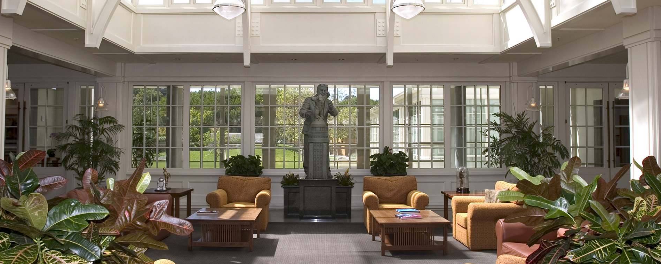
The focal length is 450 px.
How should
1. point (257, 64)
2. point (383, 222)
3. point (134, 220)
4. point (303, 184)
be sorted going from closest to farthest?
1. point (134, 220)
2. point (383, 222)
3. point (303, 184)
4. point (257, 64)

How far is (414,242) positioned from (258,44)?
173 inches

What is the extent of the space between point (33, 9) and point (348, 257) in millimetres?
4766

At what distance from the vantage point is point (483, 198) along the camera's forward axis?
19.8 feet

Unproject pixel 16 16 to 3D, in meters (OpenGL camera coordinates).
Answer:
(-3.85, 1.41, -5.51)

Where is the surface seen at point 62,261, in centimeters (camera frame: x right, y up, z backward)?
(-55, -27, -93)

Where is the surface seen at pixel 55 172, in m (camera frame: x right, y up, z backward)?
(-5.58, -0.81, -9.09)

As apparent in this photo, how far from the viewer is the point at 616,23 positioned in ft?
19.9

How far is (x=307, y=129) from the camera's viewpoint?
791 cm

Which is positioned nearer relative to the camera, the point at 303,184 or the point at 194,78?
the point at 303,184

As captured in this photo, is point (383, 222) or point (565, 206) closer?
point (565, 206)

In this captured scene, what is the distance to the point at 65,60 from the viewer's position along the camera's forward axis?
23.7 feet

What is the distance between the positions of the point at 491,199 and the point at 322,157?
3.02 metres

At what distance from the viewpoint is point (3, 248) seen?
0.94m

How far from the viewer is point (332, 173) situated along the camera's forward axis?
29.3 feet

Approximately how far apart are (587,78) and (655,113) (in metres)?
4.25

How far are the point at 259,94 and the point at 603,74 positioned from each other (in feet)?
23.0

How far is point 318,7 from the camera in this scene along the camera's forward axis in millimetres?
7844

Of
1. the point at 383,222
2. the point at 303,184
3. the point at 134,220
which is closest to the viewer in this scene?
the point at 134,220

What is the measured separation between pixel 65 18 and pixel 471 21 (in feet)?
20.7

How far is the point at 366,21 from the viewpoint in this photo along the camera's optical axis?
7.82 metres

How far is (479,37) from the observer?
791cm

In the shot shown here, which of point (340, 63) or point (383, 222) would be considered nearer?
point (383, 222)
